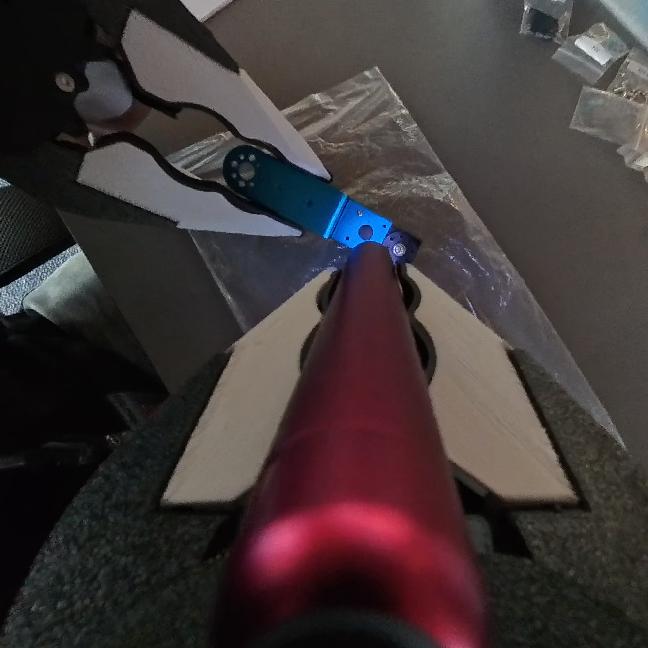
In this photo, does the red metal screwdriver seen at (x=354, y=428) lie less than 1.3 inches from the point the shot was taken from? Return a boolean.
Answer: False
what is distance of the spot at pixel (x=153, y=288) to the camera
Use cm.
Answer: Around 26.1 centimetres
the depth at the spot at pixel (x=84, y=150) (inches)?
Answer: Around 6.8 inches
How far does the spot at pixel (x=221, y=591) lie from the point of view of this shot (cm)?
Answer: Around 5.1 centimetres
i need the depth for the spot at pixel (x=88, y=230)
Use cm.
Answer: Around 26.8 centimetres
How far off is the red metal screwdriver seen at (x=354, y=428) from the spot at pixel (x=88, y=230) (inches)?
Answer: Around 10.6 inches
